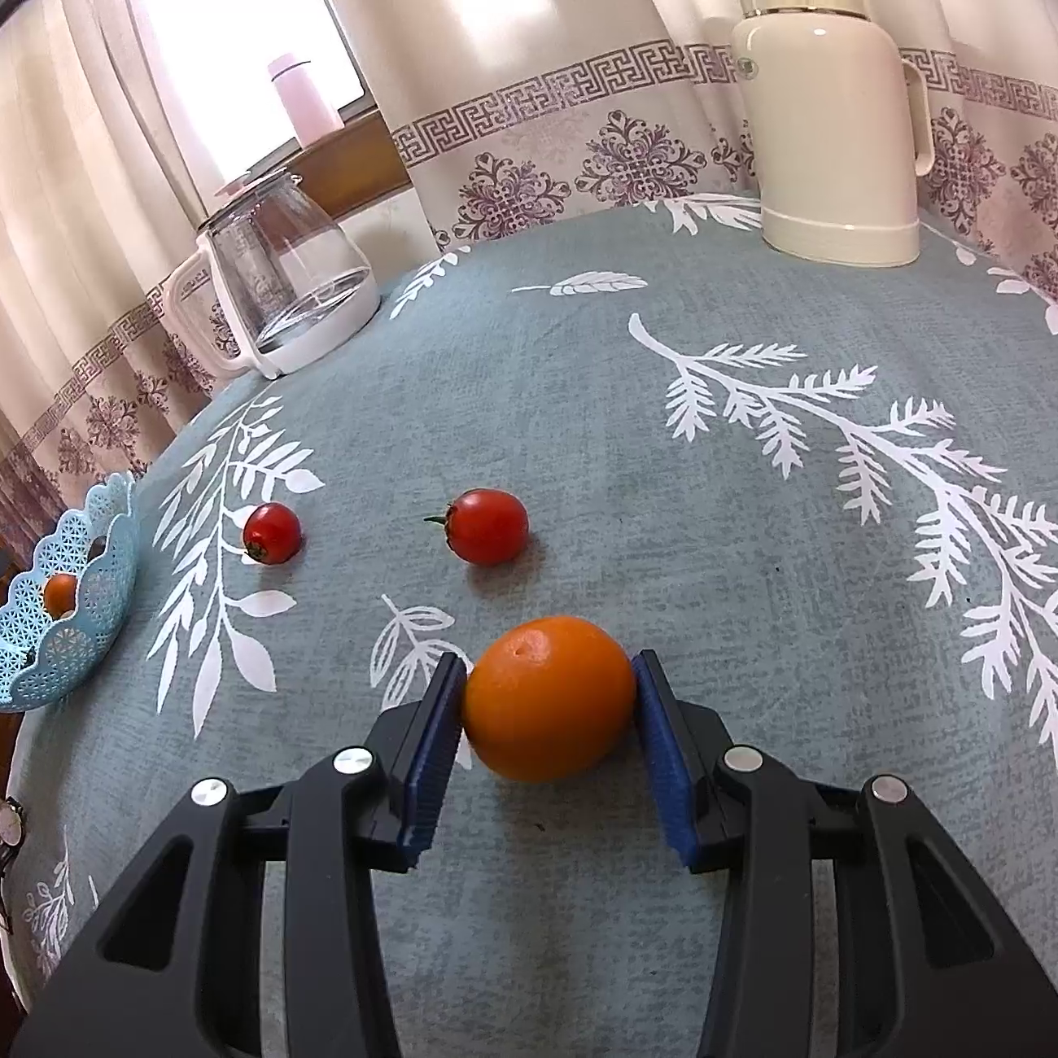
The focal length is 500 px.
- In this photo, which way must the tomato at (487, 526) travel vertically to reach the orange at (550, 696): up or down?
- down
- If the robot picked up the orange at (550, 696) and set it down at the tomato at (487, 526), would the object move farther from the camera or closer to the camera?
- farther
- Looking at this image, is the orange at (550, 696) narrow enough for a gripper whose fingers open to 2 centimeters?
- nope
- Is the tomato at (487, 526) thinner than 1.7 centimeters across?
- nope
